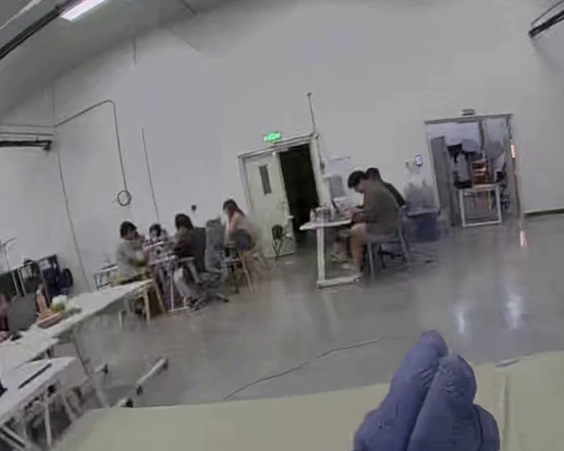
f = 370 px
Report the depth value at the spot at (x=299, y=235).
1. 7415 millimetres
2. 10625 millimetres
1

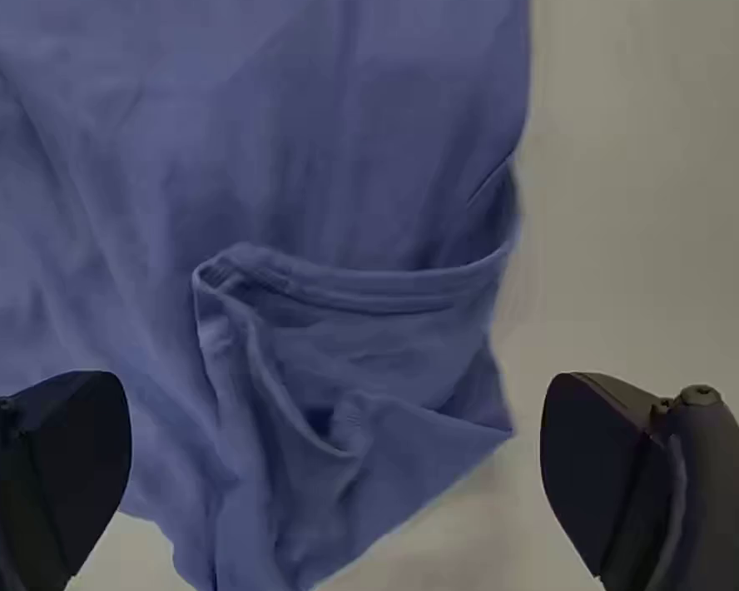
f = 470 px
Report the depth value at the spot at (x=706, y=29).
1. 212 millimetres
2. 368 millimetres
1

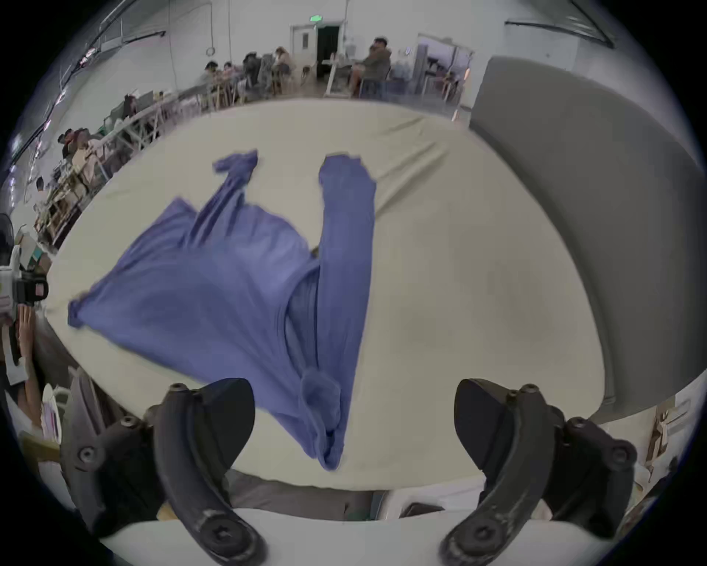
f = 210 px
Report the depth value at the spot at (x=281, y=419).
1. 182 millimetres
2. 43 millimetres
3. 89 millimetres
1

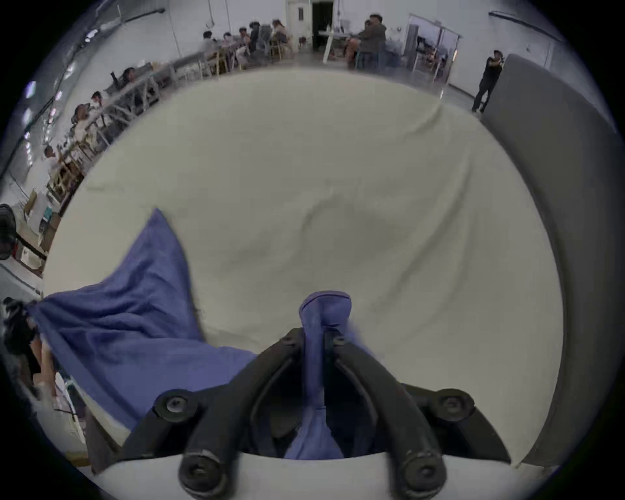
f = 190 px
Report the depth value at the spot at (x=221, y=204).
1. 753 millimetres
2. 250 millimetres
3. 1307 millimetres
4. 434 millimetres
2

